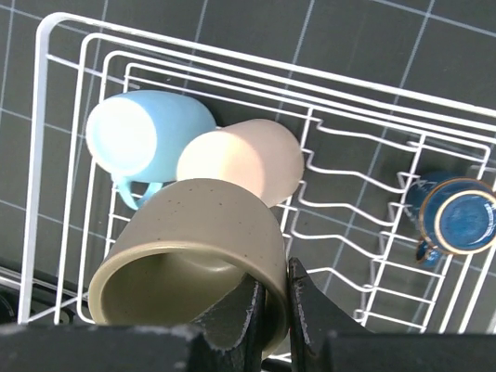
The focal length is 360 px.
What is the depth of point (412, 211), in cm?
32.0
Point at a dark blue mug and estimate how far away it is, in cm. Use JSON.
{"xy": [454, 211], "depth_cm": 27.0}
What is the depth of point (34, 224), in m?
0.314
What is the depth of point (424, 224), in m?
0.288
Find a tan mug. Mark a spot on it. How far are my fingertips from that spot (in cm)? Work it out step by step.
Where the fingertips would meet: pixel (276, 266), depth ≈ 14.9 cm
Tan mug: pixel (202, 234), depth ≈ 10.6 cm
Forward = object depth - fingertip depth = 10.6 - 14.9 = -4.3 cm
Right of the fingertips ≈ -2.1 cm
Down from the fingertips ≈ -1.4 cm
Distance = √(forward² + right² + down²) = √((-4.3)² + (-2.1)² + (-1.4)²) = 5.0 cm
